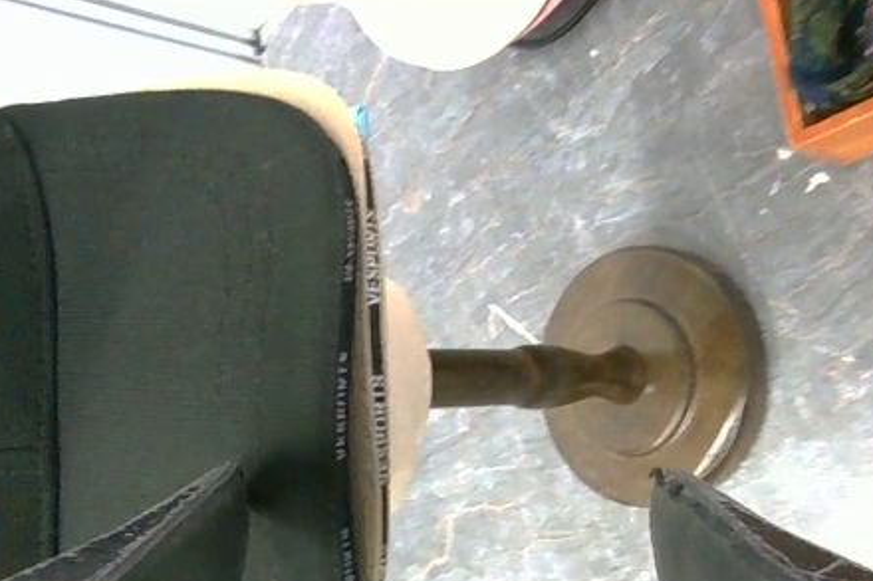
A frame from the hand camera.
> Given the gripper's current pointing direction, how far ahead of the fingertips is the black cap seen at <62, 326>, in centimetres? Round it. Return JSON.
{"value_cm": 4}
> Find the left/right offset of the black cap seen at <62, 326> relative to the tips of the gripper. Give it in centimetres. Round it. Return JSON. Use signs: + is left.
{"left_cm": 9}
